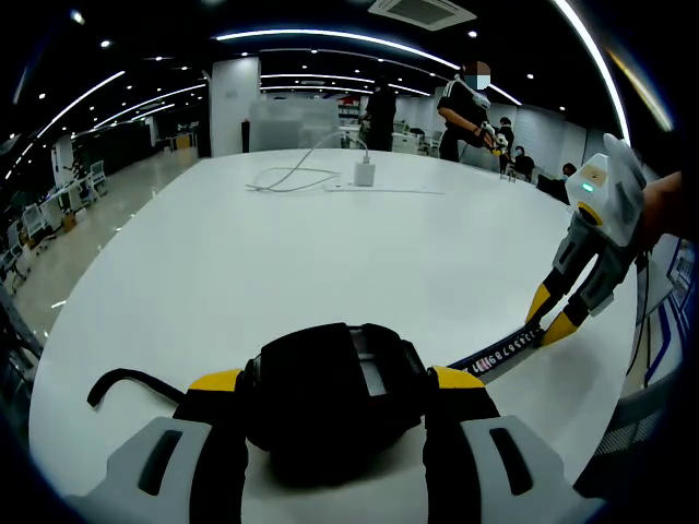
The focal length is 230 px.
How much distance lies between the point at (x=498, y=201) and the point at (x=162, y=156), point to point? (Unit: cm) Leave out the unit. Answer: 570.4
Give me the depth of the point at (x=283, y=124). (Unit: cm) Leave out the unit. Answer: 88.4
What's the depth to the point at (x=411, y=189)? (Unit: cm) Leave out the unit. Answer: 52.6
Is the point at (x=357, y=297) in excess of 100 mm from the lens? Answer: Yep
